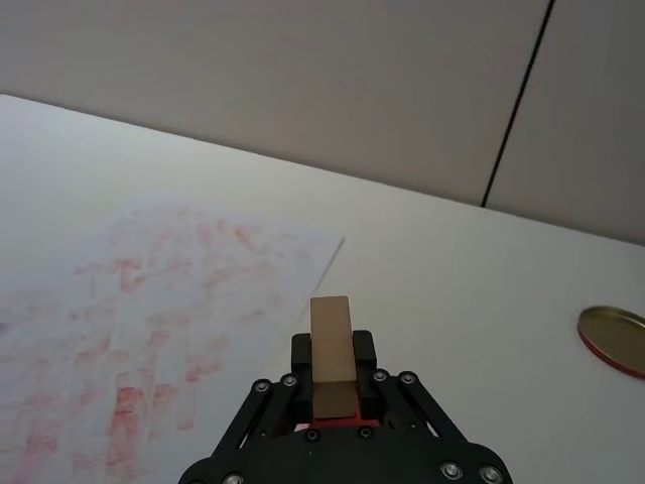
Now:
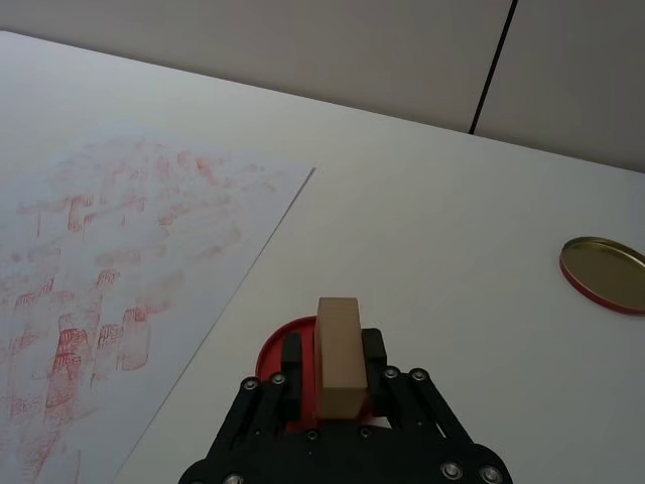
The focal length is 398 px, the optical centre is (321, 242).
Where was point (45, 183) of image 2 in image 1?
[97, 246]
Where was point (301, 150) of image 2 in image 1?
[330, 220]
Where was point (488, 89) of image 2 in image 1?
[498, 168]
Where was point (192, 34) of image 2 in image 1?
[229, 113]
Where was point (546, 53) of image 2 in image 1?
[550, 140]
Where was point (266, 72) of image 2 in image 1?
[294, 147]
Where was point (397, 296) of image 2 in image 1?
[429, 361]
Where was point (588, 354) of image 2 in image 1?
[614, 421]
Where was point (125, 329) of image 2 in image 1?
[178, 388]
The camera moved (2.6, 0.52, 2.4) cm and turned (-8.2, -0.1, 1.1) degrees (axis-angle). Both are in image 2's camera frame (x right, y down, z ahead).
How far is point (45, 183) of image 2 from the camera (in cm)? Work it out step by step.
Match in image 1: (97, 246)
Lens distortion: small
With the camera's turn undone = (97, 246) rotated by (8.2, 0.1, -1.1) degrees = (96, 193)
Disparity in x = 96 - 45 = 51 px
Pixels from centre = 96 - 321 = -225 px
Depth = (focal length * move right - pixels from centre * move ahead) / disparity = (398 * 2.6 - (-225) * 2.4) / 51 = (1034.8 - (-540)) / 51 = 1574.8 / 51 = 30.9 cm
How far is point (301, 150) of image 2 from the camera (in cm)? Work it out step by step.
Match in image 1: (330, 220)
Lens distortion: small
With the camera's turn undone = (330, 220) rotated by (8.2, 0.1, -1.1) degrees = (330, 162)
Disparity in x = 330 - 301 = 29 px
Pixels from centre = 330 - 321 = 9 px
Depth = (focal length * move right - pixels from centre * move ahead) / disparity = (398 * 2.6 - 9 * 2.4) / 29 = (1034.8 - 21.6) / 29 = 1013.2 / 29 = 34.9 cm
